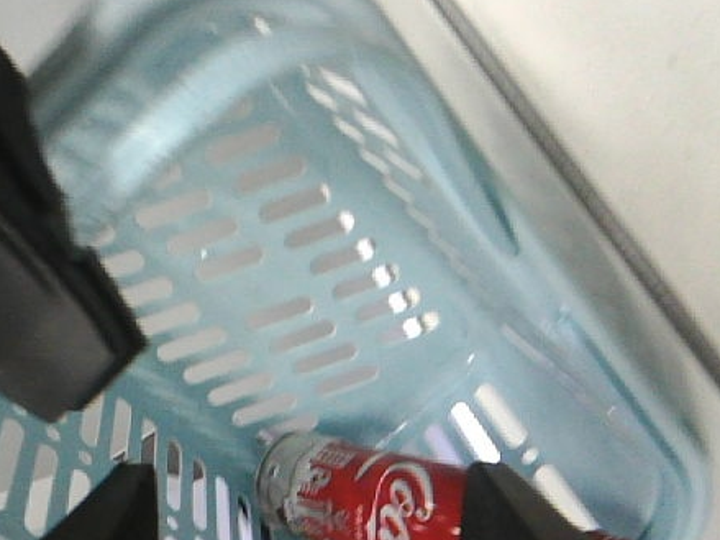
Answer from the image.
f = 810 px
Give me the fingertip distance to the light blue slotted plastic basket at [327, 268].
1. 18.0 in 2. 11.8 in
2
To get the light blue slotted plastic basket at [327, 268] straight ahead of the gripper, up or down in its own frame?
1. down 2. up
1
